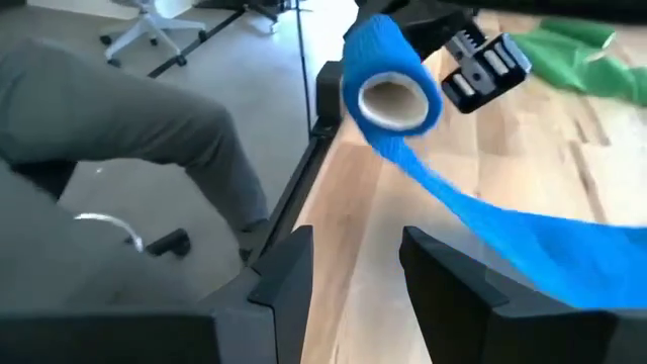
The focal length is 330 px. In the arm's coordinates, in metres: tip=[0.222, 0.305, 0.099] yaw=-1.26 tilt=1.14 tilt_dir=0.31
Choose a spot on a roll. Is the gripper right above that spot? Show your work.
Roll: at (388, 83)
Going straight down, the gripper lands at: (349, 351)
Error right in the image ≈ 0.009 m
Error up in the image ≈ 0.036 m
Image right, in the arm's axes = (cos(yaw), sin(yaw)) = (cos(-1.26), sin(-1.26)) = (0.306, -0.952)
Image up, in the arm's axes = (-sin(yaw), cos(yaw)) = (0.952, 0.306)
Move = error right × image right + error up × image up = 0.009 × (0.306, -0.952) + 0.036 × (0.952, 0.306) = (0.037, 0.002) m
New position = tip + move = (0.222, 0.305) + (0.037, 0.002) = (0.259, 0.307) m
Distance to move = √(0.037² + 0.002²) = 0.037 m
Lined up (within 0.02 m)? 0.037 ≥ 0.02, so no
